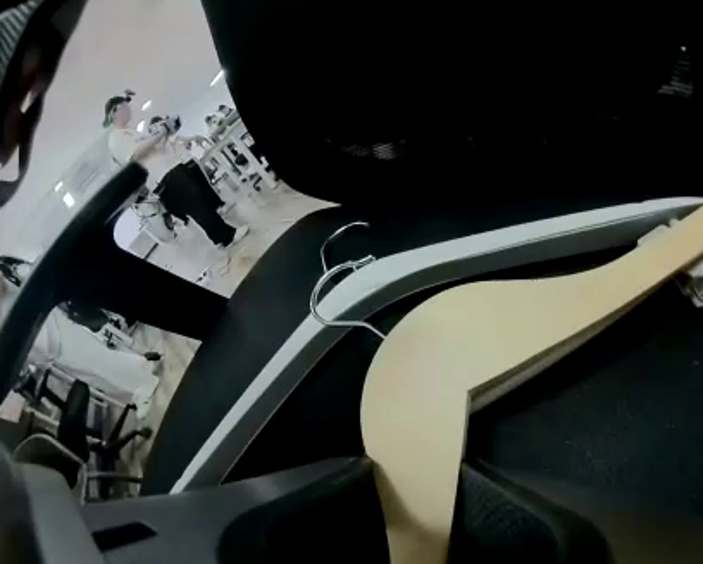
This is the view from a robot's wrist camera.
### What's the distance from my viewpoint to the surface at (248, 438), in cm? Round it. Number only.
14

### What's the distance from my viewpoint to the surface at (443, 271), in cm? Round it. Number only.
14

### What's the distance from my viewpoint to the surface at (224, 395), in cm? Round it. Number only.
19

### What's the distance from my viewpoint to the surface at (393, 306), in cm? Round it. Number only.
15

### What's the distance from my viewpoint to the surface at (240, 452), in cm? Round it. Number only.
14

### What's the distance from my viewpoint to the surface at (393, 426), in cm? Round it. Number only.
9

